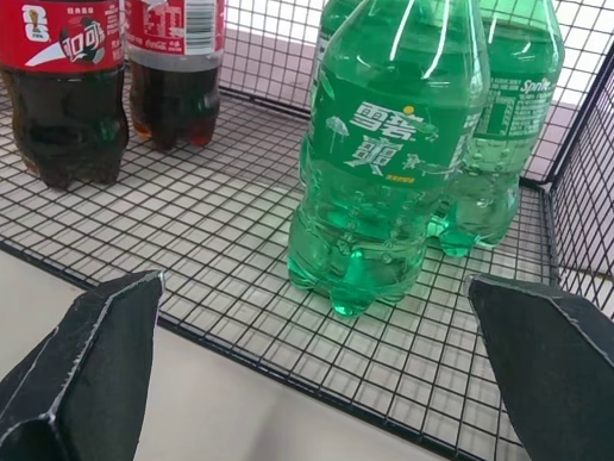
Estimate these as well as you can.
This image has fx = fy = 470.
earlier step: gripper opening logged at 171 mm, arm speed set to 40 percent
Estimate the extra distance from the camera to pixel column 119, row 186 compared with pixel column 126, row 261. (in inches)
Estimated 2.3 in.

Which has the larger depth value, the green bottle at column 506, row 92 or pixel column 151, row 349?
Probably the green bottle at column 506, row 92.

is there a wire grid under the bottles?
yes, there is

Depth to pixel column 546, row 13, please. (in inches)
It's 9.1 in away.

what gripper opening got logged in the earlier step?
171 mm

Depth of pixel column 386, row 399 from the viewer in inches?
I'd estimate 7.3 in.

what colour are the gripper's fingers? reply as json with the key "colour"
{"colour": "black"}

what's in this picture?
a gripper is reaching towards some plastic bottles of soft drink standing on a wire mesh rack.

